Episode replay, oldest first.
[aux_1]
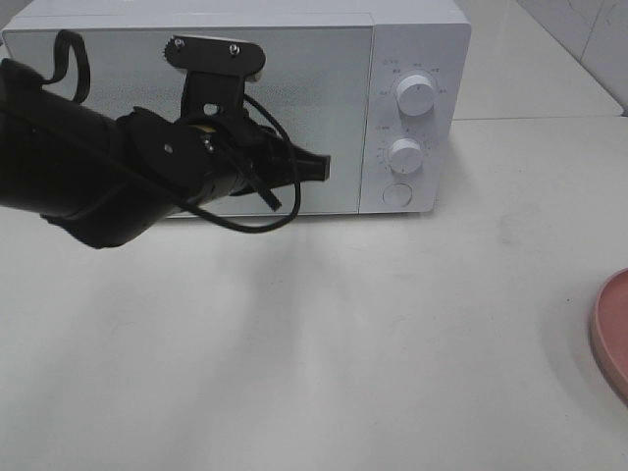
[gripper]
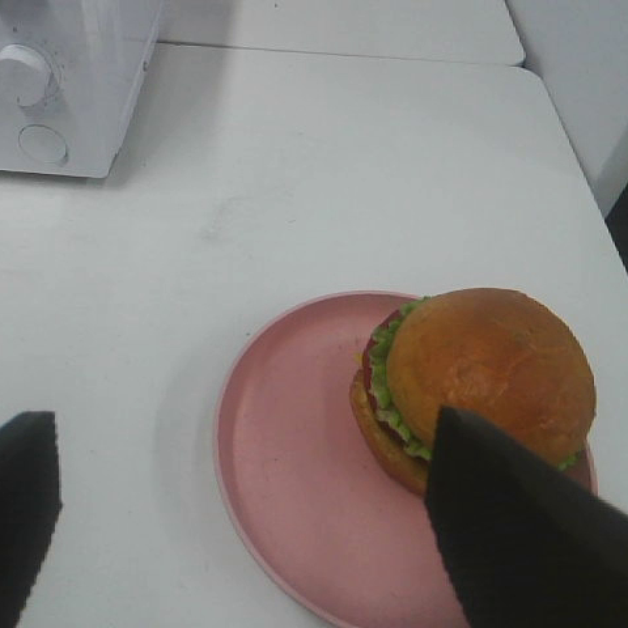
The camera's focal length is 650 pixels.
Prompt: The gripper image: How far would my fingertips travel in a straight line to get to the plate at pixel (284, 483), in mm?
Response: 261 millimeters

